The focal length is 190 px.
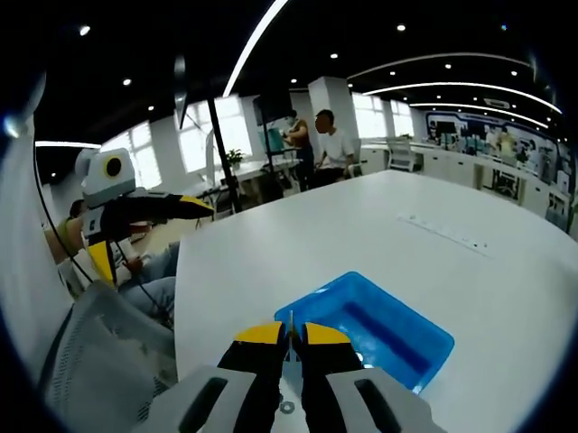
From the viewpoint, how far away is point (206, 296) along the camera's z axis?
0.315 metres

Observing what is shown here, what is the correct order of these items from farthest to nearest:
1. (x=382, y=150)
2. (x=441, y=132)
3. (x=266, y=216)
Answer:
1. (x=441, y=132)
2. (x=382, y=150)
3. (x=266, y=216)

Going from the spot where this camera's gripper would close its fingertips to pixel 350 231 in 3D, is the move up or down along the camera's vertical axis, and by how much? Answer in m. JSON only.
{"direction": "up", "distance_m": 0.059}

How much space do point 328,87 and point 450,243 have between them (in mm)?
3907

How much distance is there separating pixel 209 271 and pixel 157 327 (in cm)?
18.3

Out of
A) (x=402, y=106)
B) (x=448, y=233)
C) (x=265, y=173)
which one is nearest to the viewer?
(x=448, y=233)

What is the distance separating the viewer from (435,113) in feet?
13.895

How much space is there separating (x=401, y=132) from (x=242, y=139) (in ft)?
15.955

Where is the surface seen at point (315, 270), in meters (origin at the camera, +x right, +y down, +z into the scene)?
(0.043, 0.073, 0.339)

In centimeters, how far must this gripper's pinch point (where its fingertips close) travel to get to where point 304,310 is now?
9.7

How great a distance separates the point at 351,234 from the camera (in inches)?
16.75

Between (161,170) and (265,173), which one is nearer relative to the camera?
(265,173)

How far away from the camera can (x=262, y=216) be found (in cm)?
63.0

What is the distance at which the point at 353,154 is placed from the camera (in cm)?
203.5

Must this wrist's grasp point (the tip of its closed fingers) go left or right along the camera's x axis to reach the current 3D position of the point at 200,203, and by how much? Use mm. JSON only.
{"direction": "left", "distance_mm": 115}

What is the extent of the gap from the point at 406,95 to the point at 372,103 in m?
1.240

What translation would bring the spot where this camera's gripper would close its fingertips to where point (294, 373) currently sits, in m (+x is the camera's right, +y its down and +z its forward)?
(-0.001, 0.100, 0.047)

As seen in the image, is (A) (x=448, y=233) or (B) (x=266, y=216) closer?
(A) (x=448, y=233)

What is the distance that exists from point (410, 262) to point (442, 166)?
2.340 metres

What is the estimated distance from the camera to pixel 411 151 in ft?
6.824

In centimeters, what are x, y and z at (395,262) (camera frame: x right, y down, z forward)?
(18.8, 6.0, 30.9)

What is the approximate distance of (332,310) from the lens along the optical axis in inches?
9.39

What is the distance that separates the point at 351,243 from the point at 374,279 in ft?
0.401

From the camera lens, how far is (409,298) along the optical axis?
232 millimetres

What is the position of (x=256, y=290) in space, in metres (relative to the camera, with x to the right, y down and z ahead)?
(-0.061, 0.105, 0.314)

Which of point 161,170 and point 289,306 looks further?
point 161,170

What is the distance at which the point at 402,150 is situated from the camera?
2.205m
